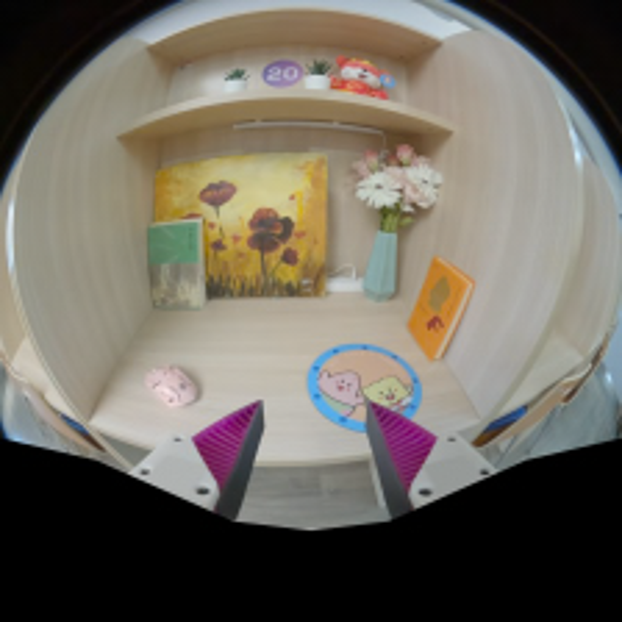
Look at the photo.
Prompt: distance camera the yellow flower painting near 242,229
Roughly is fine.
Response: Depth: 60 centimetres.

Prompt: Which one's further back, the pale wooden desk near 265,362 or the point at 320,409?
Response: The pale wooden desk near 265,362, by depth.

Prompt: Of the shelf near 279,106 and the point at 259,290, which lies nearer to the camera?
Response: That's the shelf near 279,106.

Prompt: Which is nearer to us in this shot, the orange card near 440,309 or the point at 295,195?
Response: It looks like the orange card near 440,309 is nearer.

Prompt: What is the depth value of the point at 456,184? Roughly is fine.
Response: Looks like 38 centimetres.

